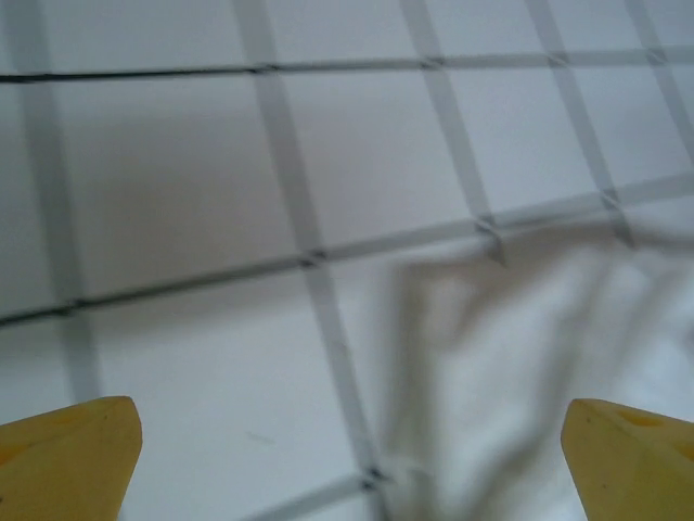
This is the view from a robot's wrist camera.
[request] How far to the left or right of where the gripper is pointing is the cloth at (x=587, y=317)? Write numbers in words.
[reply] Right five inches.
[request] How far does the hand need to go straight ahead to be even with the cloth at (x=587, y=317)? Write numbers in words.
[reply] Five inches.
